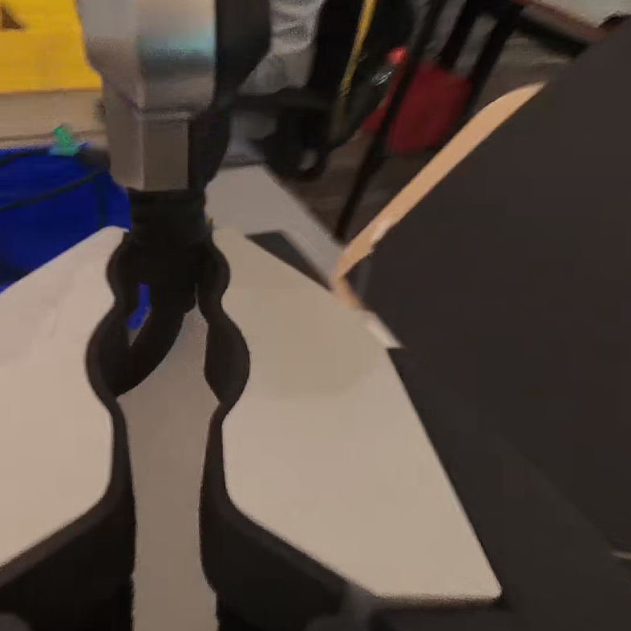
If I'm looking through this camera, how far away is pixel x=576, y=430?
The camera is 46cm from pixel x=576, y=430.

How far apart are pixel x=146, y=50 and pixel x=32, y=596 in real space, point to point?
Looks like 7cm.

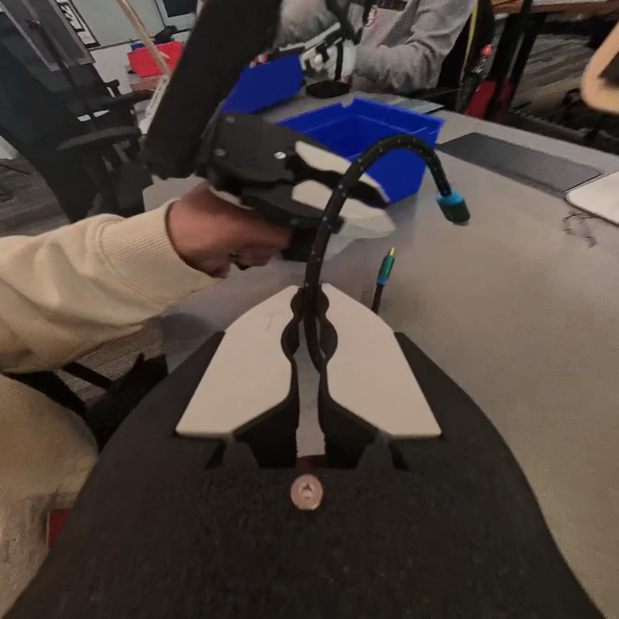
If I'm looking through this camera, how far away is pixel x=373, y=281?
The camera is 33cm from pixel x=373, y=281.

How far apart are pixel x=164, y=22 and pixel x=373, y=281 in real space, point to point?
Looks like 514cm.

